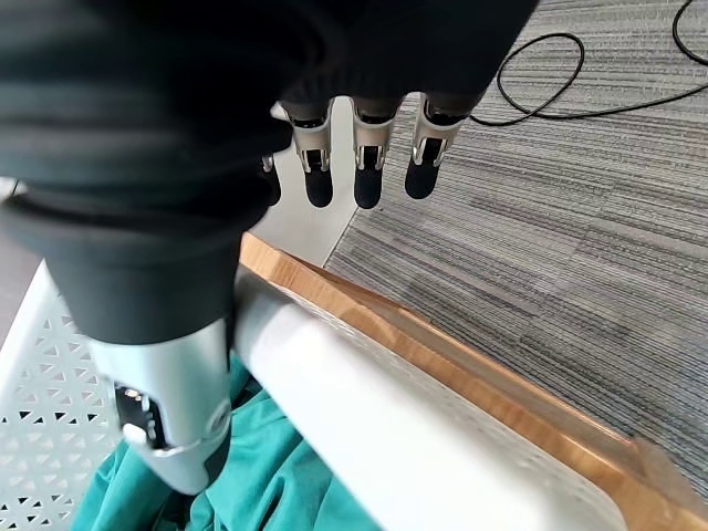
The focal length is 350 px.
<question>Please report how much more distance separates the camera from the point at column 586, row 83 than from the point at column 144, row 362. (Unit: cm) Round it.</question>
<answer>48 cm</answer>
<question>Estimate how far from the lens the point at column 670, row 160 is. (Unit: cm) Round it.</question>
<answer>46 cm</answer>
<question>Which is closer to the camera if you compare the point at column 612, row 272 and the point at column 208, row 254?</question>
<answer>the point at column 208, row 254</answer>
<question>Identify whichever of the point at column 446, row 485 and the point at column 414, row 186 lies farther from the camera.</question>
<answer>the point at column 414, row 186</answer>
